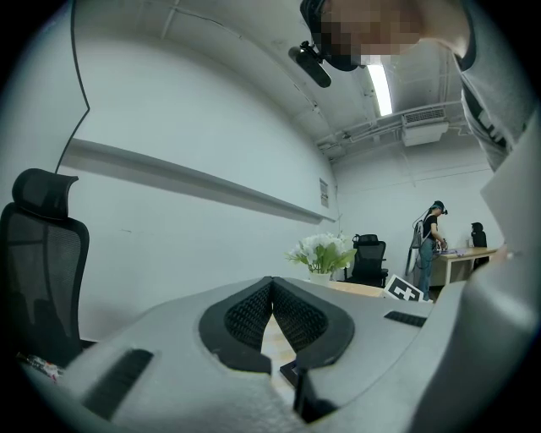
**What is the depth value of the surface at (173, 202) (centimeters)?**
approximately 82.8 cm

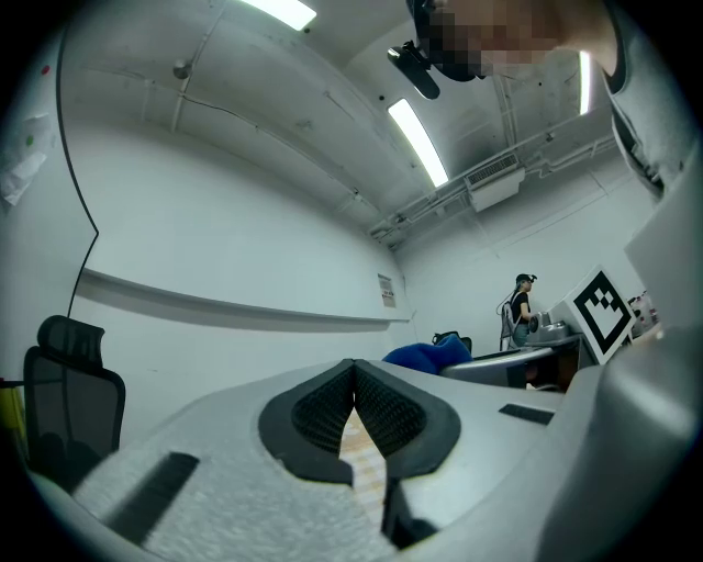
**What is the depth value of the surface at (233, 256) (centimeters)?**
approximately 110.6 cm

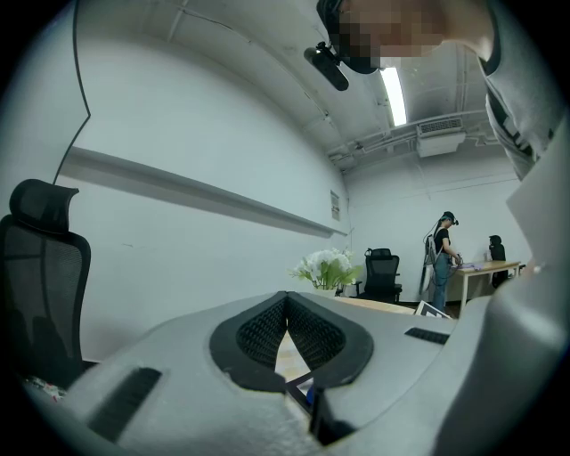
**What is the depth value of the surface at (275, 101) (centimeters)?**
approximately 154.4 cm

